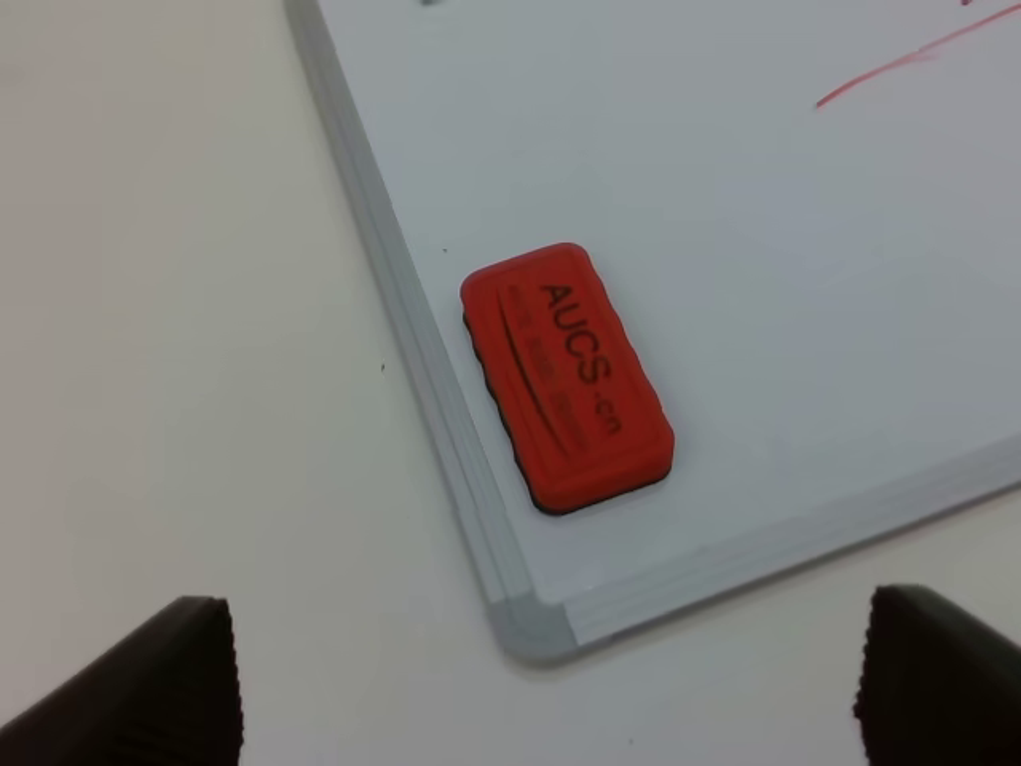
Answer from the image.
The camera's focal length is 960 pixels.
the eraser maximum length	10.5 cm
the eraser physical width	5.6 cm
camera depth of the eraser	36.3 cm
